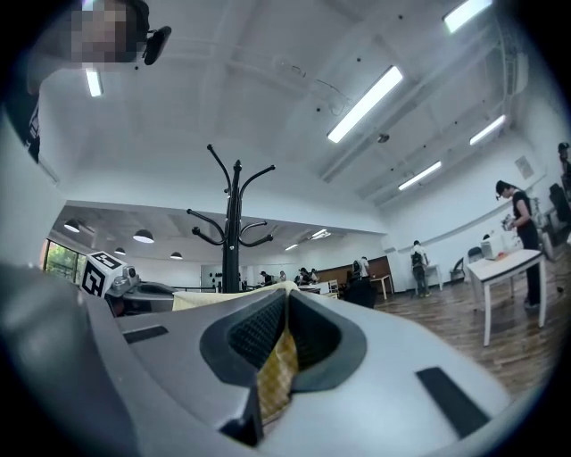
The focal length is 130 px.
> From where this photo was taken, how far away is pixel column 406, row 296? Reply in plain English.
Pixel column 406, row 296 sits 2906mm from the camera.
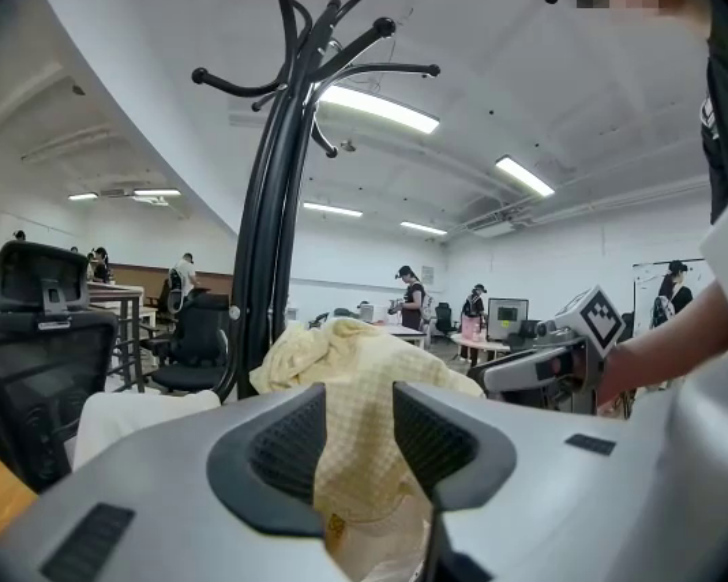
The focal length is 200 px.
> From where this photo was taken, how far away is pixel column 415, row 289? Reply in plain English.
Pixel column 415, row 289 sits 2791mm from the camera.
